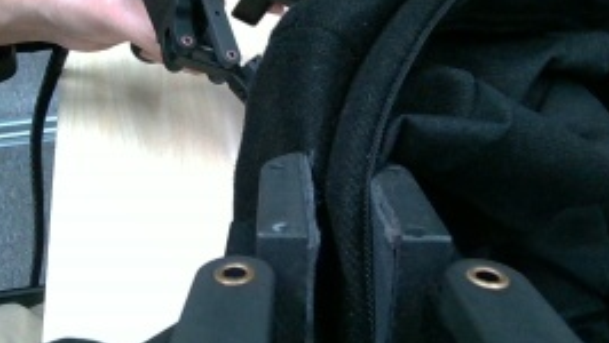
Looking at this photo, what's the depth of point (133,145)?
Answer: Point (133,145) sits about 34.1 centimetres away.
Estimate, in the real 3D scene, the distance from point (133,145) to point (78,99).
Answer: Roughly 6.7 centimetres in a straight line.
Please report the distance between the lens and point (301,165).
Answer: Roughly 9.4 centimetres from the viewpoint.
